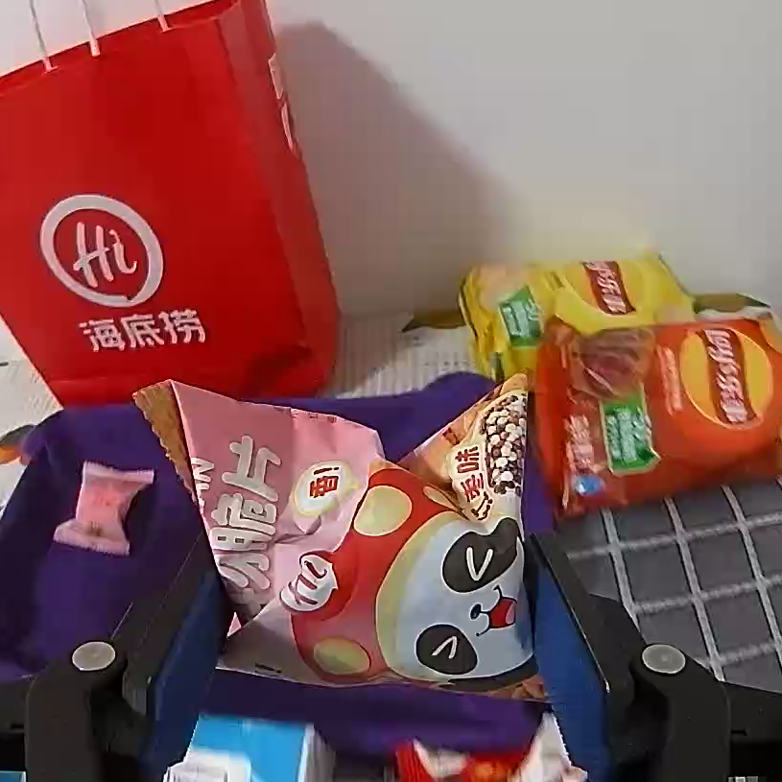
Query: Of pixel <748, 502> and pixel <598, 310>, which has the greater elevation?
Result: Pixel <598, 310>.
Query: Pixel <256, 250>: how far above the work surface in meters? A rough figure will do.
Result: 0.13 metres.
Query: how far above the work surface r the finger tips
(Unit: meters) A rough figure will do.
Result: 0.18 metres.
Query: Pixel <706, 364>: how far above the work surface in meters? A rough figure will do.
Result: 0.06 metres.
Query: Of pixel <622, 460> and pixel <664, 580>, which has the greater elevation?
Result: Pixel <622, 460>.
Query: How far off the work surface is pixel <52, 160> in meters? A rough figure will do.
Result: 0.22 metres.
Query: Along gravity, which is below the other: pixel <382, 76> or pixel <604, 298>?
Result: Pixel <604, 298>.
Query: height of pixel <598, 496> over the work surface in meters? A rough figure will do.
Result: 0.02 metres.
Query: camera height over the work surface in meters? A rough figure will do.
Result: 0.29 metres.
